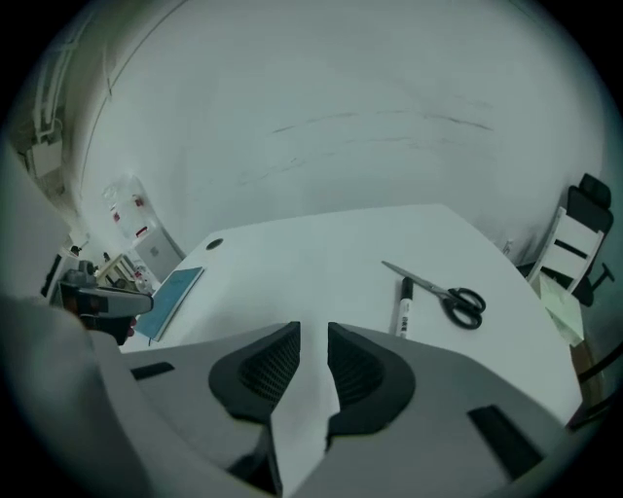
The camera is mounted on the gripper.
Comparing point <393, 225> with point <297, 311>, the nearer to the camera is point <297, 311>.
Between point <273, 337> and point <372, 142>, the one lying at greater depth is point <372, 142>.
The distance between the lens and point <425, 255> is 0.24 m.
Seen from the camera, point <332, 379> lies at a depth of 0.13 m.
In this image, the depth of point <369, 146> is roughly 0.49 m.
